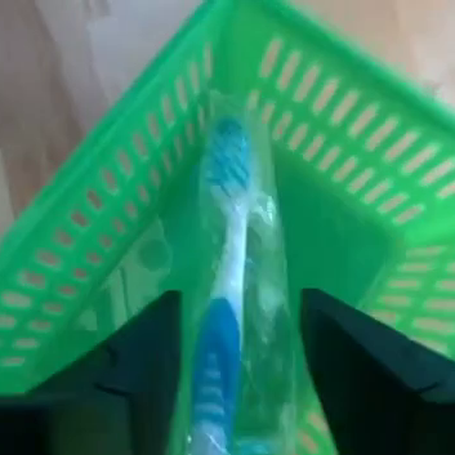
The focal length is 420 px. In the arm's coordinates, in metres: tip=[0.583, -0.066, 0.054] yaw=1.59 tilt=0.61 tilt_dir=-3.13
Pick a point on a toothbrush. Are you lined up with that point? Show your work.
Toothbrush: pixel (215, 382)
Spot straight below the gripper: (248, 302)
Gap right in the image ≈ -0.008 m
Gap up in the image ≈ -0.018 m
Image right, in the arm's axes = (cos(yaw), sin(yaw)) = (cos(1.59), sin(1.59)) = (-0.019, 1.000)
Image up, in the arm's axes = (-sin(yaw), cos(yaw)) = (-1.000, -0.019)
Move = gap right × image right + gap up × image up = -0.008 × (-0.019, 1.000) + (-0.018) × (-1.000, -0.019) = (0.018, -0.008) m
New position = tip + move = (0.583, -0.066) + (0.018, -0.008) = (0.601, -0.074) m
Distance to move = √(0.018² + (-0.008)²) = 0.01970 m
Lined up (within 0.02 m)? 0.01970 < 0.02, so yes
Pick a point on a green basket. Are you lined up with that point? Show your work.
Green basket: pixel (422, 212)
Spot straight below the gripper: (248, 302)
Gap right in the image ≈ 0.064 m
Gap up in the image ≈ 0.034 m
Image right, in the arm's axes = (cos(yaw), sin(yaw)) = (cos(1.59), sin(1.59)) = (-0.019, 1.000)
Image up, in the arm's axes = (-sin(yaw), cos(yaw)) = (-1.000, -0.019)
Move = gap right × image right + gap up × image up = 0.064 × (-0.019, 1.000) + 0.034 × (-1.000, -0.019) = (-0.035, 0.063) m
New position = tip + move = (0.583, -0.066) + (-0.035, 0.063) = (0.548, -0.003) m
Distance to move = √((-0.035)² + 0.063²) = 0.072 m
Lined up (within 0.02 m)? 0.072 ≥ 0.02, so no
